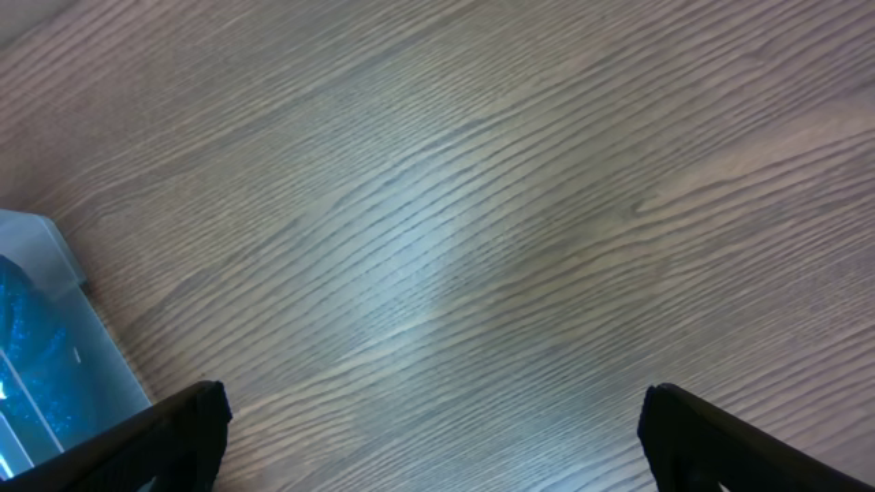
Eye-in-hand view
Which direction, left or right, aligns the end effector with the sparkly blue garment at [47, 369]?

left

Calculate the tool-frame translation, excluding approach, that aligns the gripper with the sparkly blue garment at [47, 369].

left: 28 centimetres and down: 14 centimetres

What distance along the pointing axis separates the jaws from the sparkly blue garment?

around 18 centimetres

